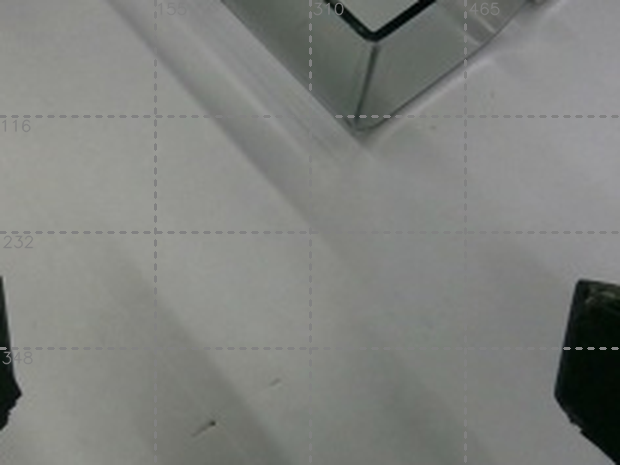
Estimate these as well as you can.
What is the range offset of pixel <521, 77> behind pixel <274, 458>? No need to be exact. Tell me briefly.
Subtracting the depth of pixel <274, 458> from that of pixel <521, 77> gives 4 centimetres.
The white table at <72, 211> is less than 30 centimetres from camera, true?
yes
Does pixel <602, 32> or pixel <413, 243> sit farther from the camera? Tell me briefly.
Looking at pixel <602, 32> and pixel <413, 243>, the one further back is pixel <602, 32>.
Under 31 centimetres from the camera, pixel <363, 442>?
yes
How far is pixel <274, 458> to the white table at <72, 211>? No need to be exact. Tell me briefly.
From pixel <274, 458> to the white table at <72, 211> it is 8 centimetres.
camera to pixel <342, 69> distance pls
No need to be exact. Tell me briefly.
Measured from the camera, pixel <342, 69> is 13 centimetres away.
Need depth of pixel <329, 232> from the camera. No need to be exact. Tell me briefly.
The distance between the lens and pixel <329, 232> is 14 centimetres.
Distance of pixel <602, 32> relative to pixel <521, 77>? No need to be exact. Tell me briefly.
distance from pixel <521, 77> to pixel <602, 32> is roughly 3 centimetres
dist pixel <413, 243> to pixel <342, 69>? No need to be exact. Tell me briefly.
In the real scene, pixel <413, 243> and pixel <342, 69> are separated by 5 centimetres, point to point.
